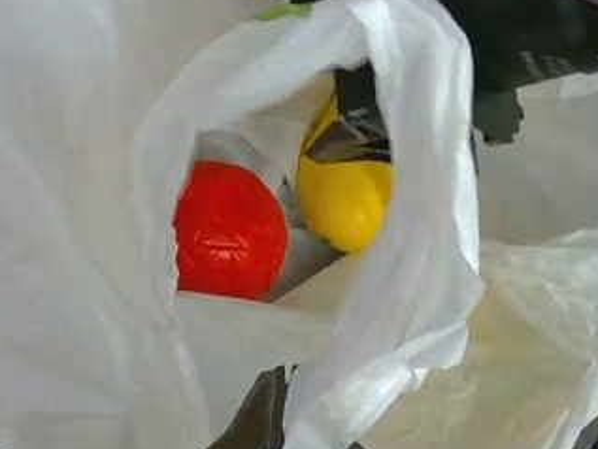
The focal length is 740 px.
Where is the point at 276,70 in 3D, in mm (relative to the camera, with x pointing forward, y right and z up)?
(141, -4, 28)

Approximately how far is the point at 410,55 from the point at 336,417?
0.200ft

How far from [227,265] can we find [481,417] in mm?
137

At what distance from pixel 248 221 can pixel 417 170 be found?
0.808ft

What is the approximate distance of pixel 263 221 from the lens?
366 mm

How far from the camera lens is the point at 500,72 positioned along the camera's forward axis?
0.844 feet

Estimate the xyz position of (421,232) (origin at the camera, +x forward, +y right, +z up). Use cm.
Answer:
(11.3, 1.9, -0.1)

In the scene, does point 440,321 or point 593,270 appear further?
point 593,270

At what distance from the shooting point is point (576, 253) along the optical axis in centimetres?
33.1

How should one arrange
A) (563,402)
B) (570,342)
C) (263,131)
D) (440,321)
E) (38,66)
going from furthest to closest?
(263,131) → (570,342) → (563,402) → (38,66) → (440,321)

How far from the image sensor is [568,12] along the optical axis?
232 millimetres

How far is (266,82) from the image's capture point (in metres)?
0.14

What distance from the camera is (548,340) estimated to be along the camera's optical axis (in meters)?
0.32

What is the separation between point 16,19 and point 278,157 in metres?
0.22

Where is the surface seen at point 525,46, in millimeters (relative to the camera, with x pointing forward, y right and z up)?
(245, 73, 57)

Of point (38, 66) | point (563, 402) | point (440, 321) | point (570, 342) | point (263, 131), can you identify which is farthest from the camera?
point (263, 131)

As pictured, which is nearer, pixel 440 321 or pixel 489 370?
pixel 440 321

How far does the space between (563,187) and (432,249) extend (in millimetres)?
263

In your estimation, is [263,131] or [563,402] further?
[263,131]

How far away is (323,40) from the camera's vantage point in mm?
134

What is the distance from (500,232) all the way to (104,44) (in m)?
0.22

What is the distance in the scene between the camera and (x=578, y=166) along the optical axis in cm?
34.5

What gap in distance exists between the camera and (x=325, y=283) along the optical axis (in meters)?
0.40
